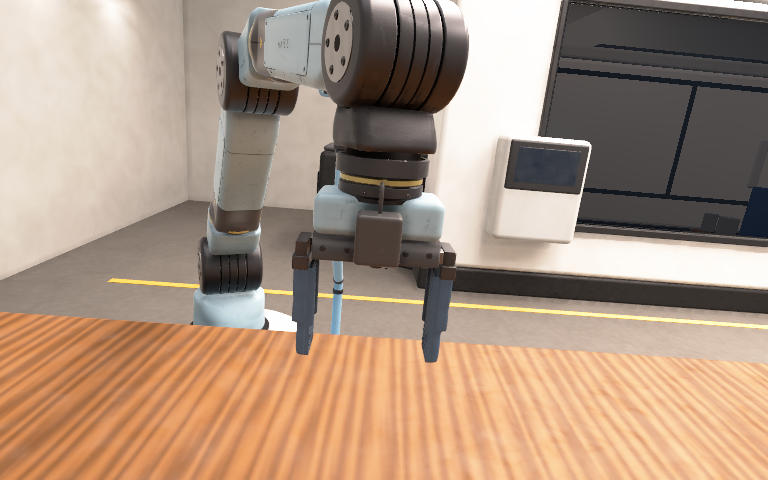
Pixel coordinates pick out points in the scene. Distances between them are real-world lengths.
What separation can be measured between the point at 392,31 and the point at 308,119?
245.45 inches

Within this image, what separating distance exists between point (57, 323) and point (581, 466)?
2.768 ft

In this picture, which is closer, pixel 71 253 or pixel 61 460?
pixel 61 460

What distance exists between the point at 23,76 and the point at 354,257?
4166 mm

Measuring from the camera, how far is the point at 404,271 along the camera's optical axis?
418.6 cm

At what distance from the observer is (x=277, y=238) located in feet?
16.07

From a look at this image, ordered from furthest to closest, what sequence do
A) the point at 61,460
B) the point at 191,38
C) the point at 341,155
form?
the point at 191,38 → the point at 61,460 → the point at 341,155

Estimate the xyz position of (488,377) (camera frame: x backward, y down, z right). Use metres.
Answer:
(-0.710, 0.223, 0.169)

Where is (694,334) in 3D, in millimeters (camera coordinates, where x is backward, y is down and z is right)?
(-3353, 722, 2372)

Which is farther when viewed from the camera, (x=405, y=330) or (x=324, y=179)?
(x=324, y=179)

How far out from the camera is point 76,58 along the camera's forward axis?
3823mm

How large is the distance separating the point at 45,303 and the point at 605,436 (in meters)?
3.44

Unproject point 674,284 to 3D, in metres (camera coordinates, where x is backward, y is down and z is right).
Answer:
(-3.819, 0.387, 2.528)

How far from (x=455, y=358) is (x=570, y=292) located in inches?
133.61

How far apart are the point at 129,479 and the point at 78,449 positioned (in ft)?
0.28

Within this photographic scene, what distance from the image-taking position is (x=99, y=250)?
4.00 m

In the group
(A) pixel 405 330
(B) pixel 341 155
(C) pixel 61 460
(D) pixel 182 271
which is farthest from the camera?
(D) pixel 182 271

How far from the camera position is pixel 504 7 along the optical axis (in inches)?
125.89

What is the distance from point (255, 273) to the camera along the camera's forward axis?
1.00 metres

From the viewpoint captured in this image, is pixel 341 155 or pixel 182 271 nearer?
pixel 341 155

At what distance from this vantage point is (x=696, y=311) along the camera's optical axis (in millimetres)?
3836

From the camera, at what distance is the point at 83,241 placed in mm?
4114

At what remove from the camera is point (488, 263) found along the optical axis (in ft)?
12.17
